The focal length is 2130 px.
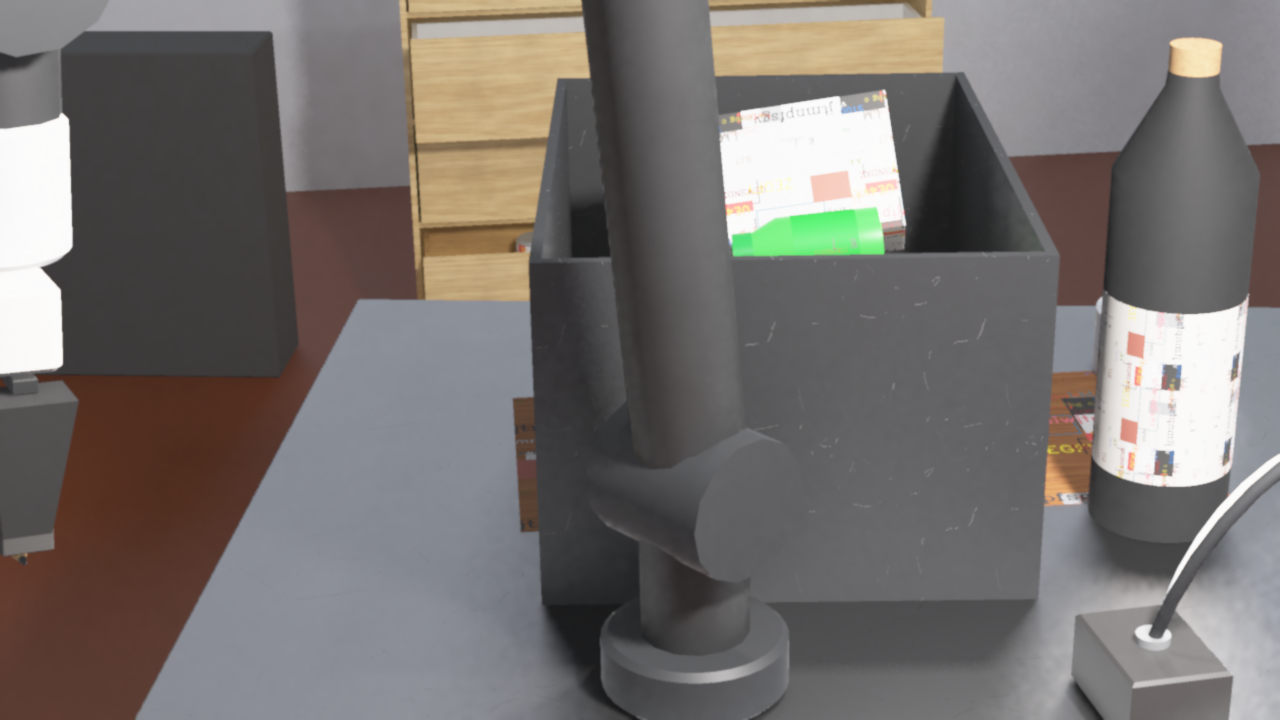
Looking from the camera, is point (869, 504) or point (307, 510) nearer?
point (869, 504)

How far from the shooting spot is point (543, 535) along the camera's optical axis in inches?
50.05

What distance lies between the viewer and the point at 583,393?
123.6 cm

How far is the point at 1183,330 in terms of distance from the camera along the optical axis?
1.294m

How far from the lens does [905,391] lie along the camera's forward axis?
1234 millimetres

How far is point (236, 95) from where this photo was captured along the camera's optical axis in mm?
3396

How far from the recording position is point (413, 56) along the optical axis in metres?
3.043

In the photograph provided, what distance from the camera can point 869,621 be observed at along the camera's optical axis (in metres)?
1.264

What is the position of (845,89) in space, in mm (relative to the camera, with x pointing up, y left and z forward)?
(199, -151, 1569)

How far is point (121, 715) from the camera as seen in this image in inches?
102.74

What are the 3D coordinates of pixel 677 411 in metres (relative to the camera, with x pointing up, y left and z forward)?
(-0.027, -0.019, 1.102)

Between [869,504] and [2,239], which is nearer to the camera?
[2,239]

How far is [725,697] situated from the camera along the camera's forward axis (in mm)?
1150

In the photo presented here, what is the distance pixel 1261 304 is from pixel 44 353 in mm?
3306

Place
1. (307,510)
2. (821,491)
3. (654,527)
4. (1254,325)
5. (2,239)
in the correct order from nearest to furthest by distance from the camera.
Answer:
(2,239), (654,527), (821,491), (307,510), (1254,325)

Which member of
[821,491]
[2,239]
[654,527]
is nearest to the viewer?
[2,239]

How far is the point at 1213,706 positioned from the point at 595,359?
390mm

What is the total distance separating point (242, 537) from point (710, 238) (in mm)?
461

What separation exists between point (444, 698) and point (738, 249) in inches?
14.20

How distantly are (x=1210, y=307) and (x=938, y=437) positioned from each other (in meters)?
0.192

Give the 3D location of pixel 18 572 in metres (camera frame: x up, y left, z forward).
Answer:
(-0.295, 0.863, 2.958)

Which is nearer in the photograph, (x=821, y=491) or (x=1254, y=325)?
(x=821, y=491)

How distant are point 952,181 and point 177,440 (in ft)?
6.656
